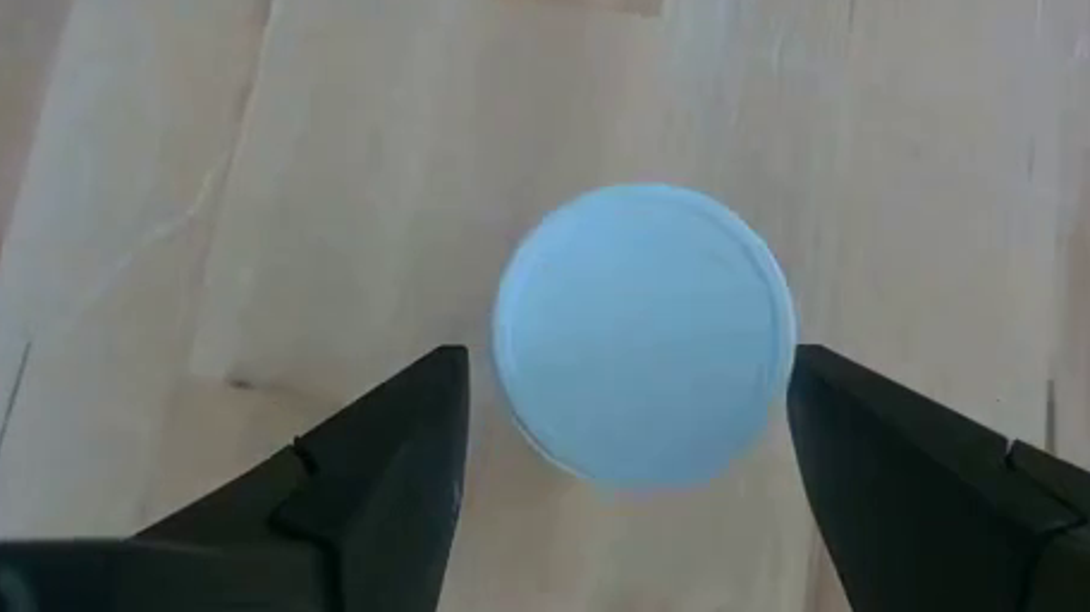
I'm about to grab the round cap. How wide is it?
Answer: 3.5 centimetres
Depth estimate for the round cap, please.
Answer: 8.9 centimetres
